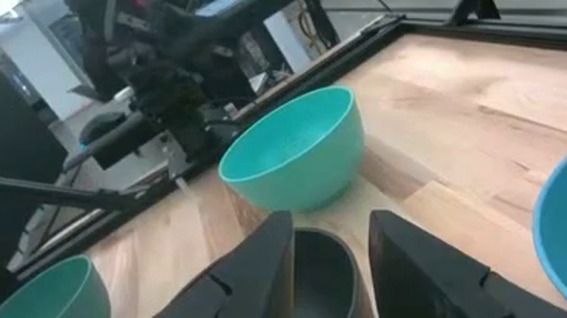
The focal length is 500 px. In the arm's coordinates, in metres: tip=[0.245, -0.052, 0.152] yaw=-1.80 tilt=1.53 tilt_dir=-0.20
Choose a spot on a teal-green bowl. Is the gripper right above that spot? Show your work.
Teal-green bowl: pixel (289, 165)
Spot straight below the gripper: below the image
Offset right in the image: about -0.062 m
Offset up in the image: about 0.278 m
Image right, in the arm's axes = (cos(yaw), sin(yaw)) = (cos(-1.80), sin(-1.80)) = (-0.227, -0.974)
Image up, in the arm's axes = (-sin(yaw), cos(yaw)) = (0.974, -0.227)
Move = offset right * image right + offset up * image up = -0.062 * (-0.227, -0.974) + 0.278 * (0.974, -0.227) = (0.285, -0.003) m
Goal = tip + move = (0.245, -0.052) + (0.285, -0.003) = (0.530, -0.055) m
Length of the move = sqrt(0.285^2 + (-0.003)^2) = 0.285 m
Lined up (within 0.02 m)? 0.285 >= 0.02, so no
